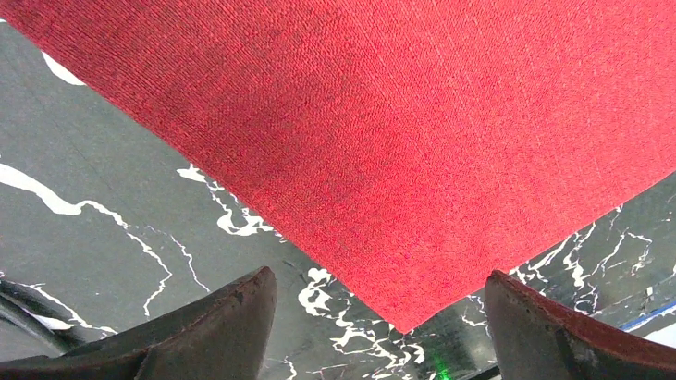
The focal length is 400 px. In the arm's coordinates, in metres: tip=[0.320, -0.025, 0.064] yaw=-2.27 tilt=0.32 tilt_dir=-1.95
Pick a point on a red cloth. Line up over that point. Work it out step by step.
Red cloth: at (428, 131)
Where the gripper would land: (347, 194)
Error right in the image ≈ 0.038 m
Error up in the image ≈ 0.027 m
Image right, in the arm's axes = (cos(yaw), sin(yaw)) = (cos(-2.27), sin(-2.27)) = (-0.644, -0.765)
Image up, in the arm's axes = (-sin(yaw), cos(yaw)) = (0.765, -0.644)
Move = error right · image right + error up · image up = 0.038 · (-0.644, -0.765) + 0.027 · (0.765, -0.644) = (-0.004, -0.046) m
Target = tip + move = (0.320, -0.025) + (-0.004, -0.046) = (0.316, -0.071) m
Distance to move = √((-0.004)² + (-0.046)²) = 0.046 m
Lined up already (within 0.02 m)? 0.046 ≥ 0.02, so no
